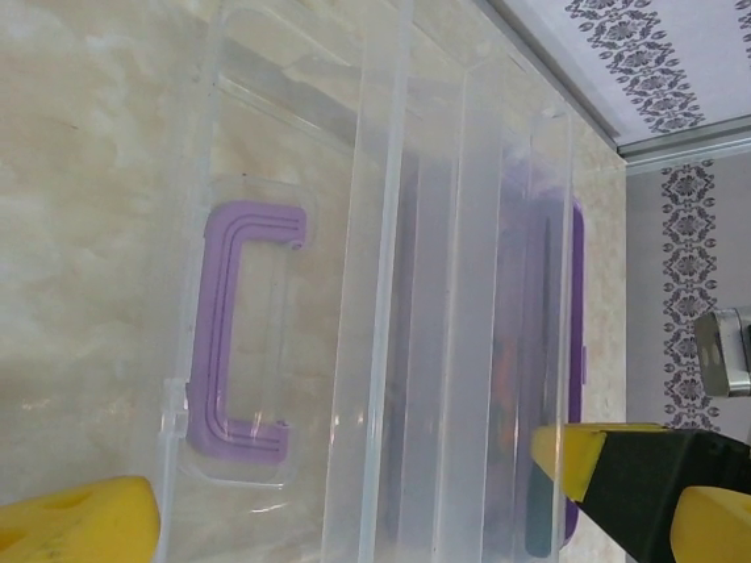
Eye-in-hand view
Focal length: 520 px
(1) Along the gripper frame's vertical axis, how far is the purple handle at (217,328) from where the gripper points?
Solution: down 3.9 centimetres
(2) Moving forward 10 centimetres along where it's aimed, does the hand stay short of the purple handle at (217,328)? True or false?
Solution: true
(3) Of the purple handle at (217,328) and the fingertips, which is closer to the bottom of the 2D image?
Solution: the fingertips
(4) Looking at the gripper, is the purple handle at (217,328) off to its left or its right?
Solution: left
